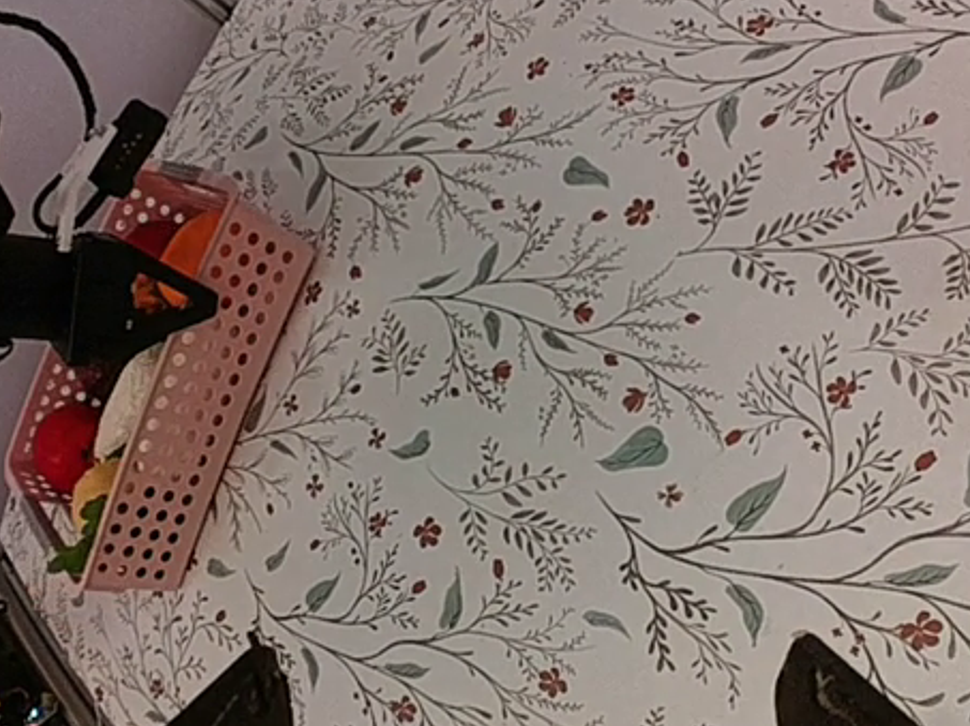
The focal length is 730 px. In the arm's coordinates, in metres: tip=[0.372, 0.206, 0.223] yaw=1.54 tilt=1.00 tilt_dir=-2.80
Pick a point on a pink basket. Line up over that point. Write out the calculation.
Pink basket: pixel (210, 367)
Where the gripper would land: (795, 640)
Error right in the picture ~ -0.322 m
Error up in the picture ~ 0.171 m
Picture right, in the arm's axes = (cos(yaw), sin(yaw)) = (cos(1.54), sin(1.54)) = (0.031, 1.000)
Picture up, in the arm's axes = (-sin(yaw), cos(yaw)) = (-1.000, 0.031)
Move = error right * picture right + error up * picture up = -0.322 * (0.031, 1.000) + 0.171 * (-1.000, 0.031) = (-0.181, -0.317) m
Goal = tip + move = (0.372, 0.206) + (-0.181, -0.317) = (0.191, -0.111) m
Distance to move = sqrt((-0.181)**2 + (-0.317)**2) = 0.365 m
Lined up before moving (within 0.02 m)? 0.365 >= 0.02, so no
